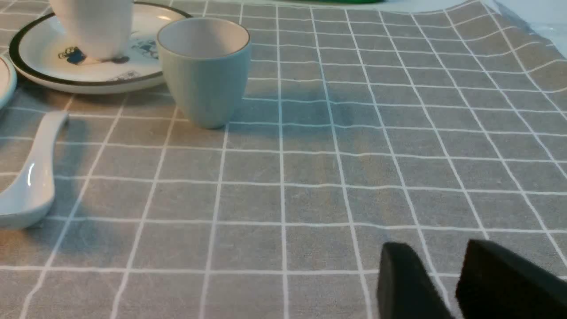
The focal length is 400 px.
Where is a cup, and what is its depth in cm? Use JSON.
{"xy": [203, 70], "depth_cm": 30.3}
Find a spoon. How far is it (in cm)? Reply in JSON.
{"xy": [31, 177], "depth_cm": 29.4}
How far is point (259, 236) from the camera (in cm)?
27.5
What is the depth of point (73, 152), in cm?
32.3
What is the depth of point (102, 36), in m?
0.39
